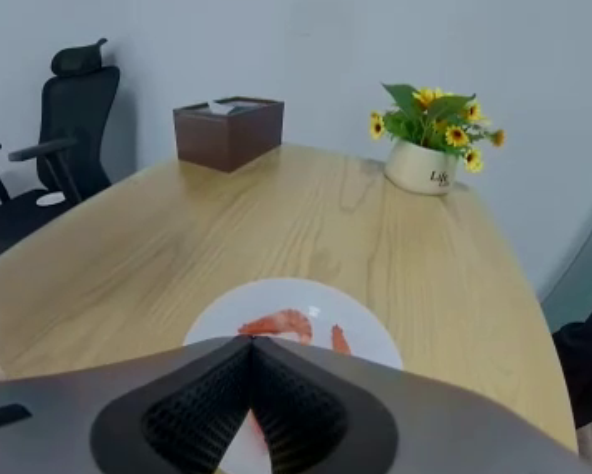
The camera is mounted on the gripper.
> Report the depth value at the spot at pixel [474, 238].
roughly 33.1 centimeters
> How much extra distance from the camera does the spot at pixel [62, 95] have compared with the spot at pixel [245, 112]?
roughly 42.1 centimeters
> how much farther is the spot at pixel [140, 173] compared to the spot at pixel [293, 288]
roughly 16.0 centimeters
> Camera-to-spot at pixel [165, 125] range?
roughly 101.3 centimeters
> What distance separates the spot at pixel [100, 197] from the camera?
roughly 30.8 centimeters
